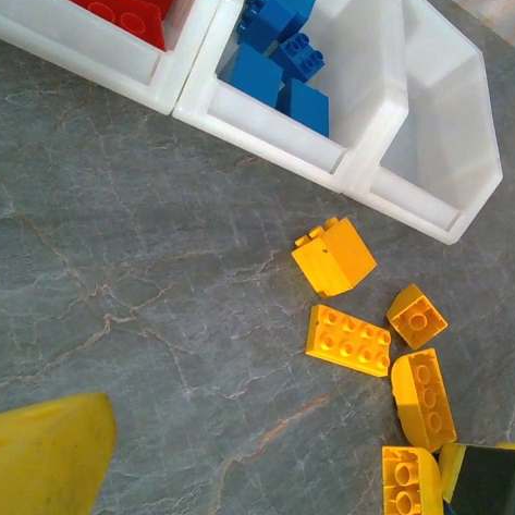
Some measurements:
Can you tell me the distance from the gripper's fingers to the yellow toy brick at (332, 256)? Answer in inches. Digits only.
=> 6.8
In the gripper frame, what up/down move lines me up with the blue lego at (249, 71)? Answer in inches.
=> up 2.3
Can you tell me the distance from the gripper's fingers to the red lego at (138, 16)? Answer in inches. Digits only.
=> 9.7
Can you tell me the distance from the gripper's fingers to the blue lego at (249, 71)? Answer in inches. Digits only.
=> 9.1
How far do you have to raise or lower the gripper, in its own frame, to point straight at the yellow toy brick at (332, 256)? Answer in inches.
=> down 1.7
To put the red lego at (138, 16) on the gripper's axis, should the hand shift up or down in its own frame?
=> up
